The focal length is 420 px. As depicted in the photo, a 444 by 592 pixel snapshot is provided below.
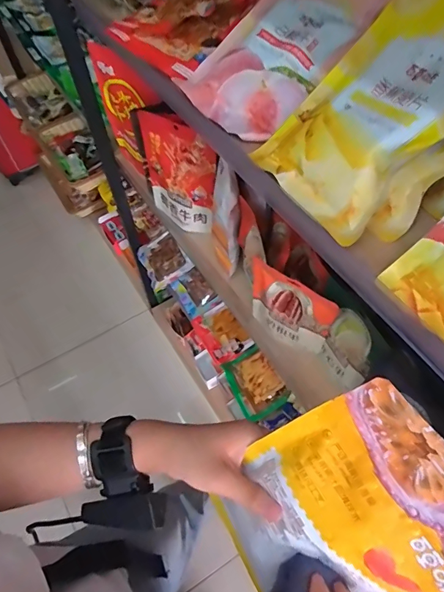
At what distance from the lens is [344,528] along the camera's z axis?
0.294 meters

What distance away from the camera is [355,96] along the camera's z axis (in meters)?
0.409

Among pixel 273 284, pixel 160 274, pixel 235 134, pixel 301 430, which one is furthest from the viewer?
pixel 160 274

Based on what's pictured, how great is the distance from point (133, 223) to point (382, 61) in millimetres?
966

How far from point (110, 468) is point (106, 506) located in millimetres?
37

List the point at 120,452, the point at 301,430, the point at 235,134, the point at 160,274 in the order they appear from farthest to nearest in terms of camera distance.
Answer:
the point at 160,274, the point at 235,134, the point at 120,452, the point at 301,430

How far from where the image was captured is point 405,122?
37.1cm

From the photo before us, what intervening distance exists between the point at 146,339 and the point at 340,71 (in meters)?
1.328

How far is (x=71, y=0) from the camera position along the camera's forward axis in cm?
69.1

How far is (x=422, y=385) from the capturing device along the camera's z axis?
0.512 meters

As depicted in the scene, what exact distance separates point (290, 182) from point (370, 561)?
33.0 centimetres

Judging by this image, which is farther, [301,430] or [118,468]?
[118,468]

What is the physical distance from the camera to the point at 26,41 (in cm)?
116.3

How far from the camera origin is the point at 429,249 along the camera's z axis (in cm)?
34.8

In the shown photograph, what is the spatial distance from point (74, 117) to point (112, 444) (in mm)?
1466

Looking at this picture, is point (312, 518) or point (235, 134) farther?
point (235, 134)

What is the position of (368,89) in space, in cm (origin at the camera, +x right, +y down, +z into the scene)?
(14.3, -20.1, 40.9)

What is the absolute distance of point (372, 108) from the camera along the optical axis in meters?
0.394

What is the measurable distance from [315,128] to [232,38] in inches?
7.29

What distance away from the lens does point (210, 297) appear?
1.117 metres

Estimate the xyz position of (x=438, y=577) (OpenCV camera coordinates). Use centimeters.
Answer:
(14.0, 18.3, 26.7)

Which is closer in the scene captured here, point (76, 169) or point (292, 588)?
point (292, 588)

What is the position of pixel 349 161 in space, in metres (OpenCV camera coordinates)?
(0.114, -0.120, 0.374)
